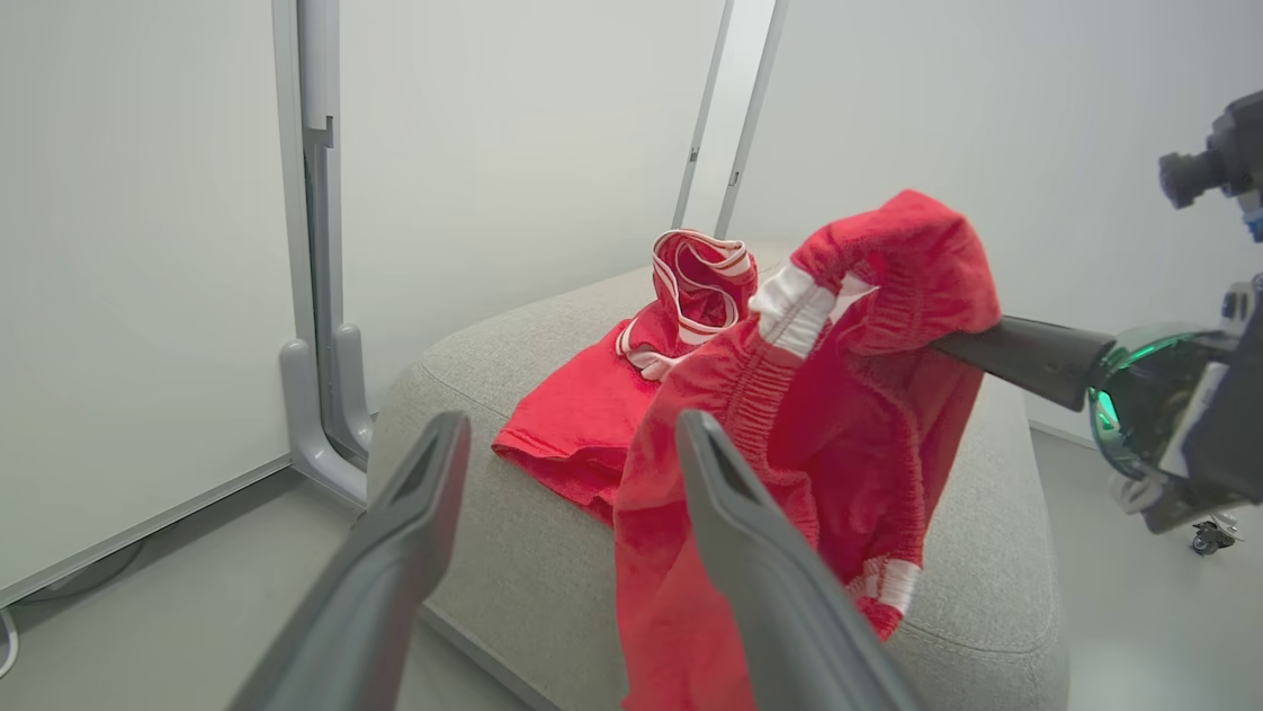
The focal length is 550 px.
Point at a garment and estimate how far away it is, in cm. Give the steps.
Pixel: (563, 441)
Endpoints: (548, 487), (712, 238)
Apparent span = √((712 − 548)² + (487 − 238)²) = 298 px
Physical span ≈ 22.6 cm
Depth = focal length × physical span / apparent span = 550 × 22.6 / 298 = 41.7 cm
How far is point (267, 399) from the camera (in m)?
0.68
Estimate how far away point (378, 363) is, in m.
0.83
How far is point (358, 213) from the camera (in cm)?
69.6
